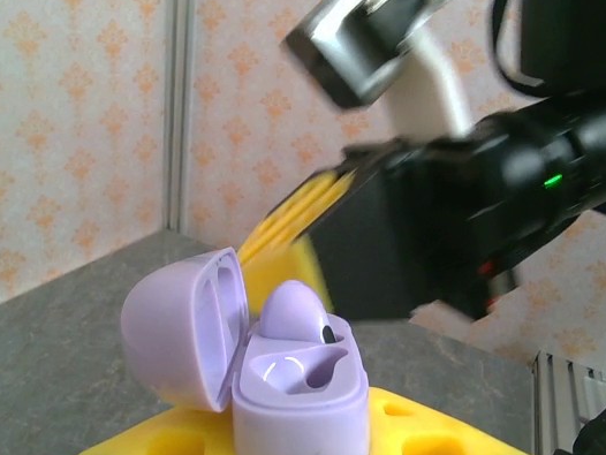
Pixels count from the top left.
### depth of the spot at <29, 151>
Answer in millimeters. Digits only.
630

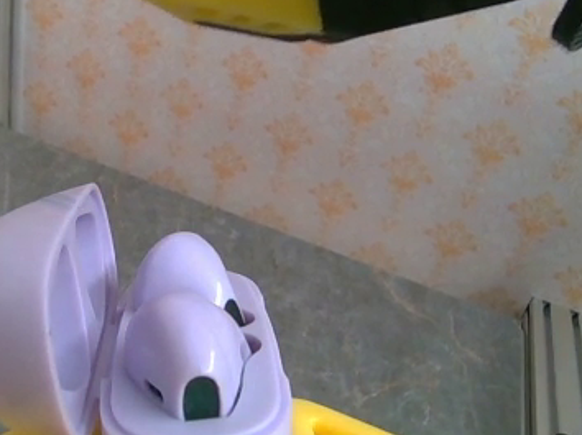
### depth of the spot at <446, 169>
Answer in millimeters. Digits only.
739

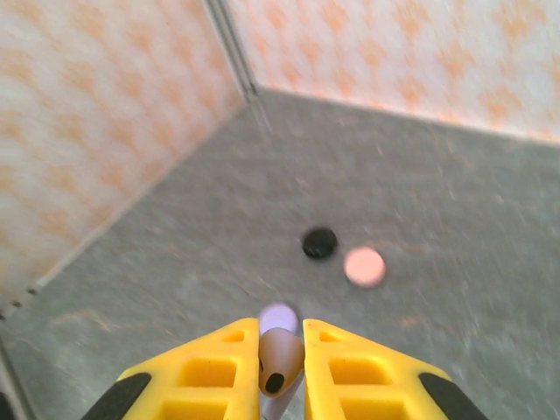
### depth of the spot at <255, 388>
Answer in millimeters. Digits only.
60

